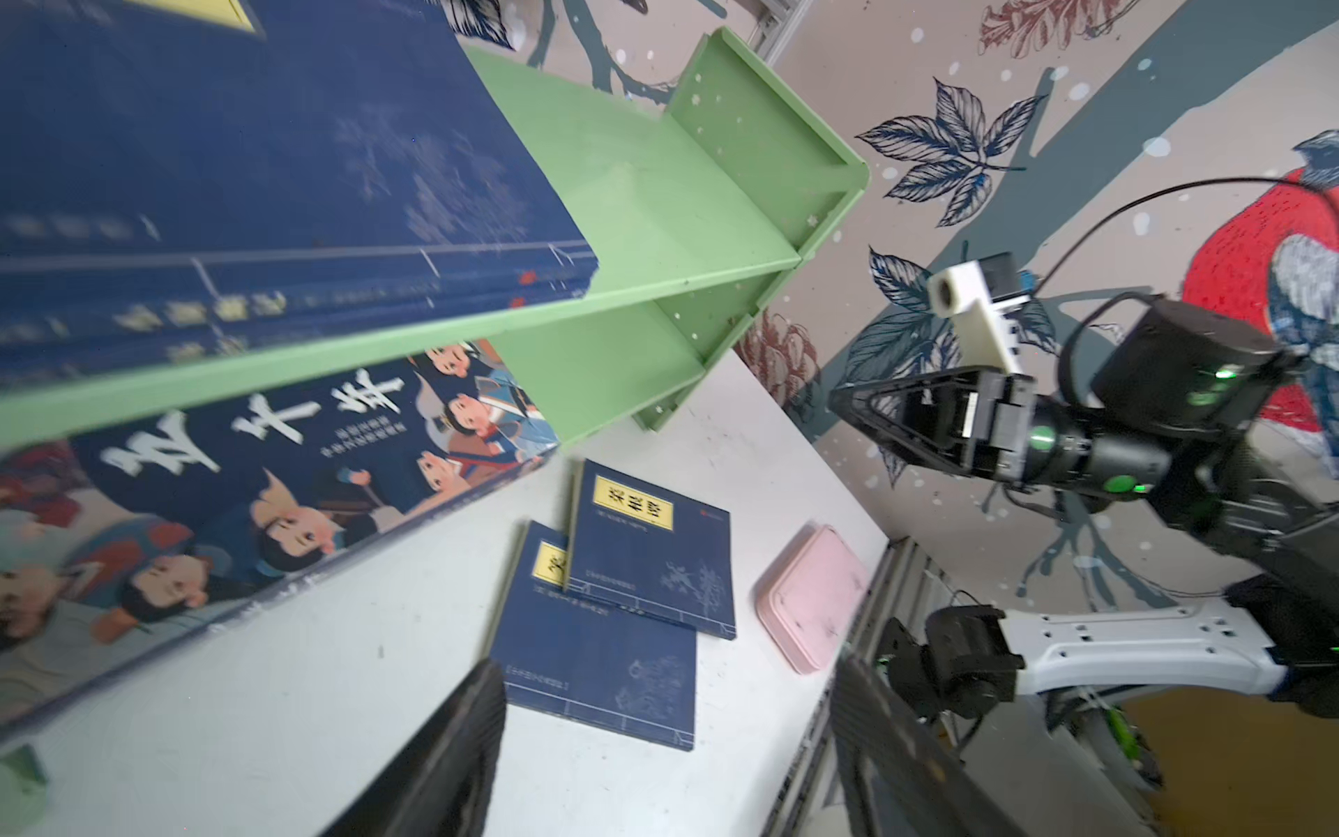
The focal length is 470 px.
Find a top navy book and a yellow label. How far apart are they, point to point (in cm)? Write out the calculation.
Top navy book: pixel (230, 144), depth ~ 11.6 cm
Yellow label: pixel (621, 498), depth ~ 48.4 cm
Gap across the image ~ 15.9 cm
Depth gap = 48.4 - 11.6 = 36.8 cm
Distance = sqrt(gap across the image**2 + depth gap**2) = sqrt(15.9**2 + 36.8**2) = 40.1 cm
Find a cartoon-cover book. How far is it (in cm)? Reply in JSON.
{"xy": [174, 518], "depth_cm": 18.4}
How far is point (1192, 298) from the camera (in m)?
0.55
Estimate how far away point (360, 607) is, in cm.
32.9
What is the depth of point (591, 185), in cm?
27.4
